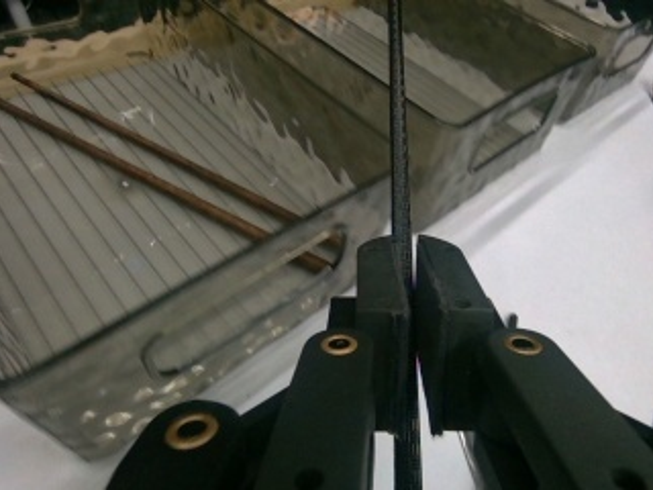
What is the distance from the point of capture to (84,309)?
20.6 centimetres

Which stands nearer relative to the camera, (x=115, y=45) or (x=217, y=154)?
(x=217, y=154)

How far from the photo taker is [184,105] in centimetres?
30.4

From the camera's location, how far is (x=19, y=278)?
0.699ft

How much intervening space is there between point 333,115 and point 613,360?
0.18 meters

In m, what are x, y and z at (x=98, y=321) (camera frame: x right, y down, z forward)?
(-0.099, 0.034, 0.203)

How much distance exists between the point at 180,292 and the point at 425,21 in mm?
314

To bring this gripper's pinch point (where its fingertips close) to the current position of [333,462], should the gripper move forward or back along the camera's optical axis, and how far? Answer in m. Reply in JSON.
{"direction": "back", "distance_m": 0.063}

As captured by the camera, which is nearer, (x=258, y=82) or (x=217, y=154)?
(x=258, y=82)

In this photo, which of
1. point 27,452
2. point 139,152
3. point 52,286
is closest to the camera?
point 27,452

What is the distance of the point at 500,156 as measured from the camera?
261 mm

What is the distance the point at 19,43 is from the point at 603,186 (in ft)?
1.30

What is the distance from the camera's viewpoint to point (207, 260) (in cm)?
22.7

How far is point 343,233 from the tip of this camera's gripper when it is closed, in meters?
0.07

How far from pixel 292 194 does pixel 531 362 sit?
0.21m

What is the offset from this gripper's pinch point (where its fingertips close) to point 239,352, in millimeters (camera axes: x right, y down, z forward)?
(-55, 37, 75)

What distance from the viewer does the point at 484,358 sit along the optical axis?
0.07 metres

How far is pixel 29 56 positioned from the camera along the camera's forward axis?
0.30 metres

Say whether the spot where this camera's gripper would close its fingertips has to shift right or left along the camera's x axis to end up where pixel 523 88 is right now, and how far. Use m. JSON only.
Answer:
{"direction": "right", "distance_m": 0.082}

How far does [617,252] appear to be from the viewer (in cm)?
25.7

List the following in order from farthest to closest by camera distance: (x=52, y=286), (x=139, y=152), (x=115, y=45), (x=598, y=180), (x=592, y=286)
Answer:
(x=115, y=45)
(x=598, y=180)
(x=139, y=152)
(x=592, y=286)
(x=52, y=286)

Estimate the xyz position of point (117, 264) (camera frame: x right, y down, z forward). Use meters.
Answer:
(-0.100, 0.009, 0.222)

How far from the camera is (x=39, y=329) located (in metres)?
0.20

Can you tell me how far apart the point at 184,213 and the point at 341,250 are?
3.97 inches

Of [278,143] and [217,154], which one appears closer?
[278,143]

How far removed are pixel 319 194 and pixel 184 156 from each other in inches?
3.48

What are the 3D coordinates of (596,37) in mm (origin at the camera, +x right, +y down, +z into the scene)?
(186, -143, 288)
